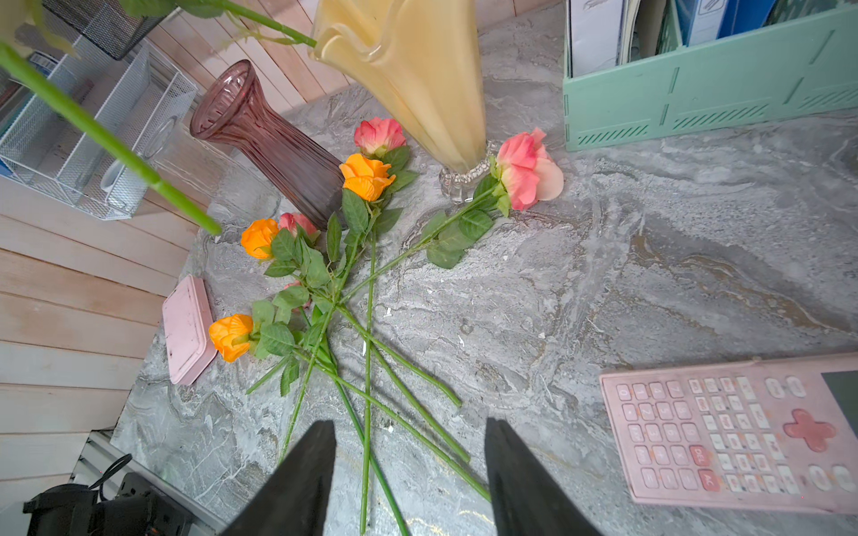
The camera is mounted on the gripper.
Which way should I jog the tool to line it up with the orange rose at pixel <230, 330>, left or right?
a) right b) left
b) left
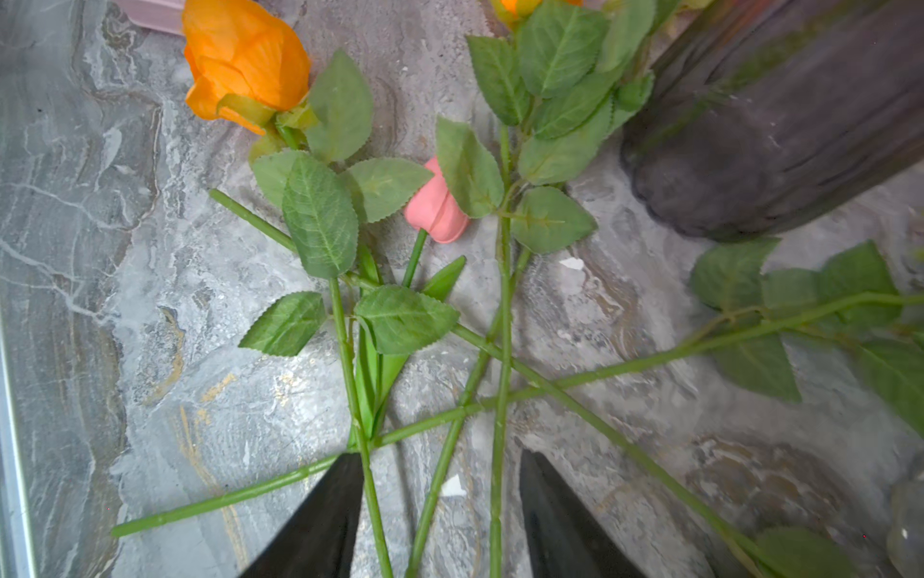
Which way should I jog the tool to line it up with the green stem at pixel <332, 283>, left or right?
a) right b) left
b) left
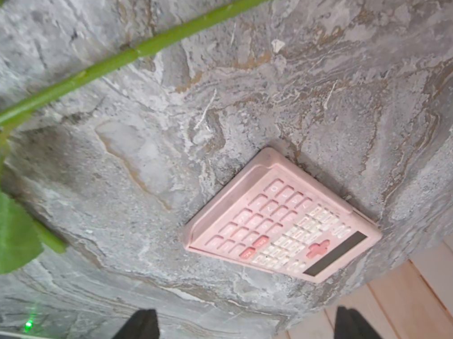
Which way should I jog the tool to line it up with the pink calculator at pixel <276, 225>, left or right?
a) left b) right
b) right
